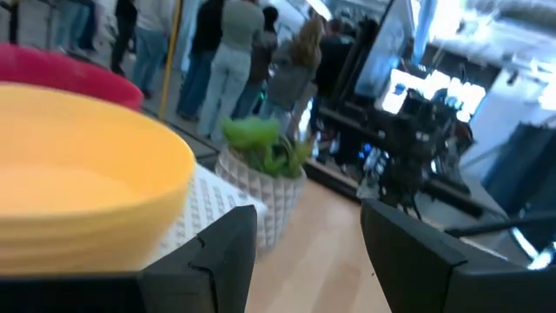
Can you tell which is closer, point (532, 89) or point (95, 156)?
point (95, 156)

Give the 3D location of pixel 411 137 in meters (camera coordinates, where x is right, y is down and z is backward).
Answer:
(0.257, -0.042, -0.550)

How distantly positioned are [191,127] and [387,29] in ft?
8.312

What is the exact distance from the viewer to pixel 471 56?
380.6 cm

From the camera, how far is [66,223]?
0.279 feet

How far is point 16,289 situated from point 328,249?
1.573 ft

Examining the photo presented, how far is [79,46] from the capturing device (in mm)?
4021

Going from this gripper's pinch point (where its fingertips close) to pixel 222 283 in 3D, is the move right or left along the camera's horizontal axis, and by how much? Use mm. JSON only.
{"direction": "left", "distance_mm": 24}

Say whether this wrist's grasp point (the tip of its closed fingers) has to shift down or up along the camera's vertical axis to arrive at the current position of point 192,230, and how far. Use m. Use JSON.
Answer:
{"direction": "down", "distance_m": 0.028}

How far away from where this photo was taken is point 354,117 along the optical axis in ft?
4.099

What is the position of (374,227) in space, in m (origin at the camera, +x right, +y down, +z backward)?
(0.031, 0.022, -0.092)

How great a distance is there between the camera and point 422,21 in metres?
3.745

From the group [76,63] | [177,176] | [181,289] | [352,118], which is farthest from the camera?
[352,118]

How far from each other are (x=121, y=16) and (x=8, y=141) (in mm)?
4339

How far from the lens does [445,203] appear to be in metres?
0.791

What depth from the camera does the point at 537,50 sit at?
3528mm

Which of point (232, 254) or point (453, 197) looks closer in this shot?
point (232, 254)

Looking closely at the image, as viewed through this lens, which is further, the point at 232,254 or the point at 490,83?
the point at 490,83

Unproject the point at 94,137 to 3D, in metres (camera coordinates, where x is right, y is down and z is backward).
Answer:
(-0.107, -0.012, -0.161)

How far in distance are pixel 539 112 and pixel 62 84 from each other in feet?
16.289

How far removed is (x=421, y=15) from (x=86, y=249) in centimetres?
448.4

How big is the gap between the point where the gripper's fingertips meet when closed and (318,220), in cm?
46.3

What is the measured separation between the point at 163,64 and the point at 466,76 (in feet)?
13.476

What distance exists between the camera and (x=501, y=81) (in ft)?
12.231

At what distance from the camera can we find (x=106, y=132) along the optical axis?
6.38 inches

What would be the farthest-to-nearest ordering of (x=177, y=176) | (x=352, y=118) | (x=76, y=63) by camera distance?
(x=352, y=118), (x=76, y=63), (x=177, y=176)

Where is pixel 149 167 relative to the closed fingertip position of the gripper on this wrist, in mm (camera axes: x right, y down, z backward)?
(-84, -15, -49)
